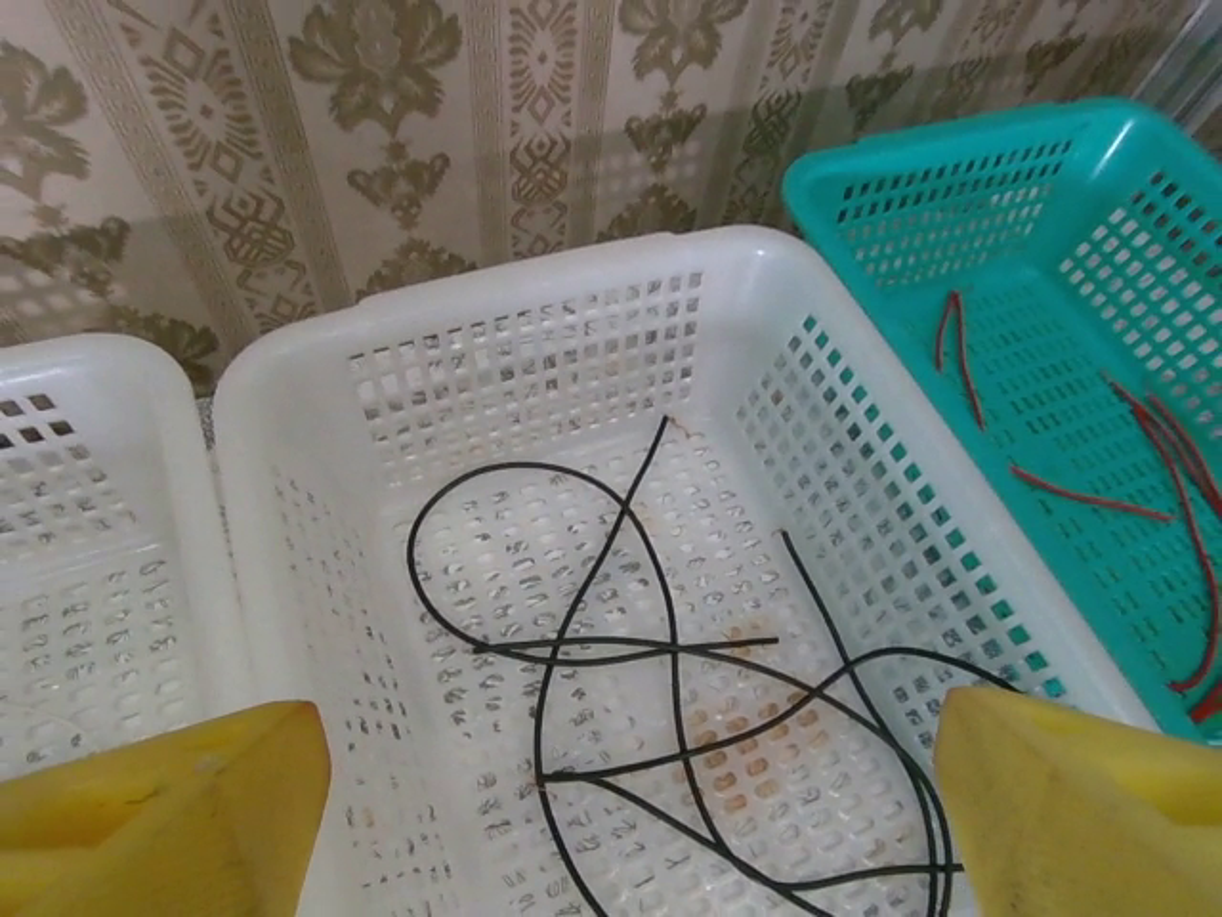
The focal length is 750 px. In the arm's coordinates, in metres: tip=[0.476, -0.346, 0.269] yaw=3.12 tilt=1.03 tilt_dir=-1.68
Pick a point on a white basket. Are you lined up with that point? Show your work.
White basket: at (554, 358)
Spot straight below the gripper: (552, 873)
Offset right in the picture ~ -0.009 m
Offset up in the picture ~ 0.209 m
Picture right, in the arm's axes = (cos(yaw), sin(yaw)) = (cos(3.12), sin(3.12)) = (-1.000, 0.022)
Picture up, in the arm's axes = (-sin(yaw), cos(yaw)) = (-0.022, -1.000)
Move = offset right * picture right + offset up * picture up = -0.009 * (-1.000, 0.022) + 0.209 * (-0.022, -1.000) = (0.004, -0.209) m
Target = tip + move = (0.476, -0.346) + (0.004, -0.209) = (0.480, -0.555) m
Distance to move = sqrt(0.004**2 + (-0.209)**2) = 0.209 m
Lined up (within 0.02 m)? 0.209 >= 0.02, so no
